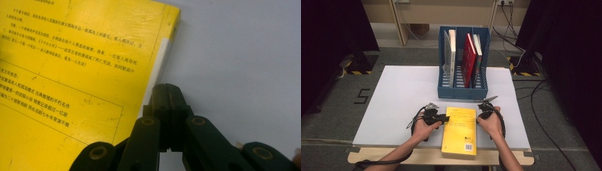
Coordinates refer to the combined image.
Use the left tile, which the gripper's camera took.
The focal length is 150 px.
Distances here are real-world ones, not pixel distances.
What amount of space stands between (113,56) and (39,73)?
6.3 centimetres

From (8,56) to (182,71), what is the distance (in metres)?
0.143

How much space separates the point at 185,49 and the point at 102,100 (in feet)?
0.225

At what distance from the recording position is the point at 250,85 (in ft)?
0.337

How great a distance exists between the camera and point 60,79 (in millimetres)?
118

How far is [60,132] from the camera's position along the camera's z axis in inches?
4.08

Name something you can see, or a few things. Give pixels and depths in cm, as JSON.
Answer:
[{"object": "book", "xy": [71, 71], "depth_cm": 11.6}]

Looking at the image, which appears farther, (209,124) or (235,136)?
(235,136)

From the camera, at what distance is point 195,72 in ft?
0.365

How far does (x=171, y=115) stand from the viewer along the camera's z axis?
0.071m

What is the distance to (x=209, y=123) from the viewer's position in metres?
0.067

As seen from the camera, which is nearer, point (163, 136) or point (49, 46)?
point (163, 136)

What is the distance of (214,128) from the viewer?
0.063 m

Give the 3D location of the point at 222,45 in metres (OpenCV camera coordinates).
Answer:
(0.050, -0.028, 0.107)

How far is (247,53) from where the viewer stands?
103 mm

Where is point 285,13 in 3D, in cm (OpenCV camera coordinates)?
(8.7, -4.7, 9.9)

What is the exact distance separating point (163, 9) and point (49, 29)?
0.297ft
